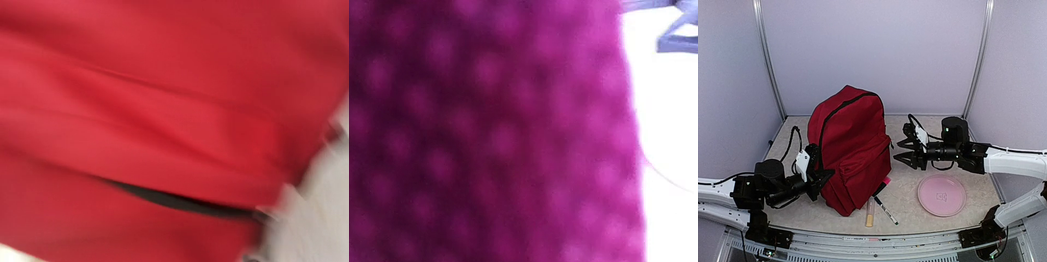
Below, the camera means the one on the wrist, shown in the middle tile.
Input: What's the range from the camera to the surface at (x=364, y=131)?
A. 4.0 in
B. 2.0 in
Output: B. 2.0 in
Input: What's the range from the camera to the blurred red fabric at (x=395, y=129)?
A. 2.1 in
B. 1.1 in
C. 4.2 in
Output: A. 2.1 in
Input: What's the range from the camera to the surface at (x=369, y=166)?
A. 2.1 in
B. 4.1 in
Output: A. 2.1 in
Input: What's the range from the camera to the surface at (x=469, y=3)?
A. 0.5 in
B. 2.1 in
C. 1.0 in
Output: B. 2.1 in
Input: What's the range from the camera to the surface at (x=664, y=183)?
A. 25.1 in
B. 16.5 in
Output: B. 16.5 in
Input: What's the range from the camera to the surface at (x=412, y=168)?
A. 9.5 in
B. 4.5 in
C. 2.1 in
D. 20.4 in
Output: C. 2.1 in
